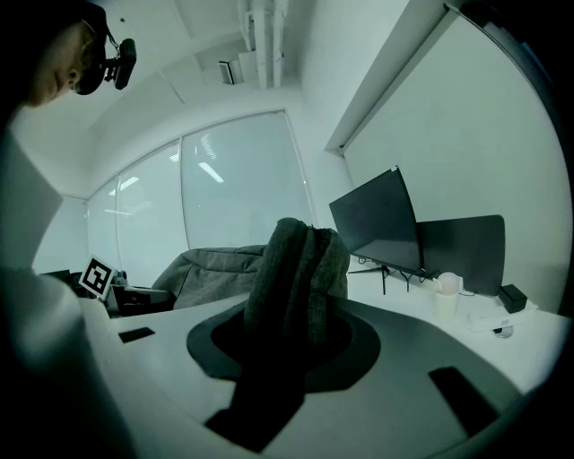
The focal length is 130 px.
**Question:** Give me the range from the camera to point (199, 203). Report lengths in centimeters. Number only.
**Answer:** 107.2

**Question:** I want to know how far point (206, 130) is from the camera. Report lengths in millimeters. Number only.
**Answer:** 1083

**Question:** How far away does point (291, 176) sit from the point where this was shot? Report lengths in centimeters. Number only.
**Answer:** 114.0

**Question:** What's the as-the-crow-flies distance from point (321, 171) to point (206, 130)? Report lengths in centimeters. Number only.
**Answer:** 122.3

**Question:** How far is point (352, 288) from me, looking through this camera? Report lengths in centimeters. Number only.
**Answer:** 60.4

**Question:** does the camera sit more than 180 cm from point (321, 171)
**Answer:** No.

